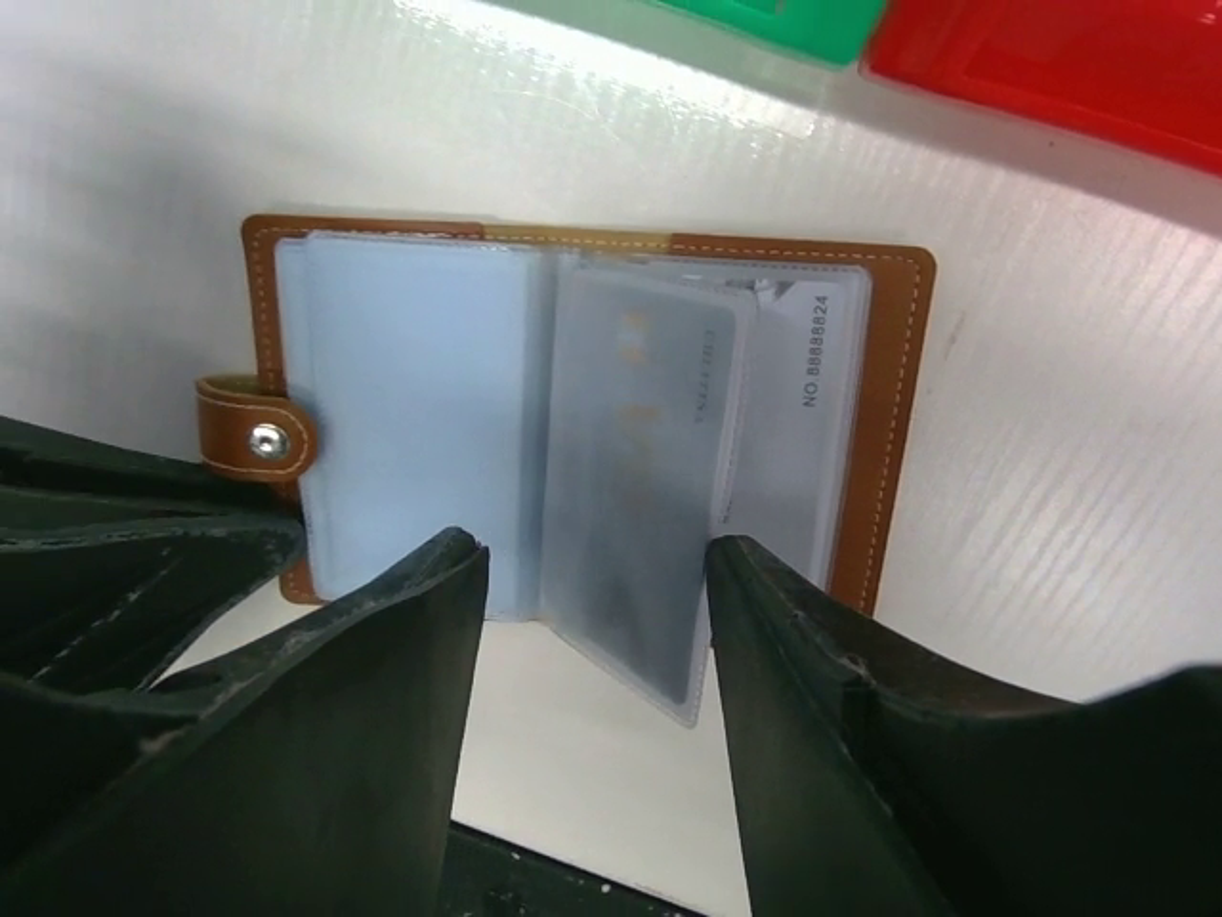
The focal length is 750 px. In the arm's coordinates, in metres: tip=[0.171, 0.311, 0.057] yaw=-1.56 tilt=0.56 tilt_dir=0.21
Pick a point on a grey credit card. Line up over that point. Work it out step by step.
Grey credit card: pixel (650, 459)
Where the gripper would land: (603, 516)
Gap right in the picture ≈ 0.010 m
Gap up in the picture ≈ 0.015 m
Picture right, in the arm's axes = (cos(yaw), sin(yaw)) = (cos(-1.56), sin(-1.56)) = (0.011, -1.000)
Picture up, in the arm's axes = (-sin(yaw), cos(yaw)) = (1.000, 0.011)
Move = gap right * picture right + gap up * picture up = 0.010 * (0.011, -1.000) + 0.015 * (1.000, 0.011) = (0.015, -0.010) m
Target = tip + move = (0.171, 0.311) + (0.015, -0.010) = (0.186, 0.301) m
Distance to move = sqrt(0.015^2 + (-0.010)^2) = 0.018 m
Lined up before the move (within 0.02 m)? 0.018 < 0.02, so yes
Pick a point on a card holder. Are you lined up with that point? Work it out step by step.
Card holder: pixel (898, 440)
Where the gripper would land: (603, 516)
Gap right in the picture ≈ 0.067 m
Gap up in the picture ≈ 0.011 m
Picture right, in the arm's axes = (cos(yaw), sin(yaw)) = (cos(-1.56), sin(-1.56)) = (0.011, -1.000)
Picture up, in the arm's axes = (-sin(yaw), cos(yaw)) = (1.000, 0.011)
Move = gap right * picture right + gap up * picture up = 0.067 * (0.011, -1.000) + 0.011 * (1.000, 0.011) = (0.012, -0.067) m
Target = tip + move = (0.171, 0.311) + (0.012, -0.067) = (0.183, 0.244) m
Distance to move = sqrt(0.012^2 + (-0.067)^2) = 0.068 m
Lined up (within 0.02 m)? 0.068 >= 0.02, so no
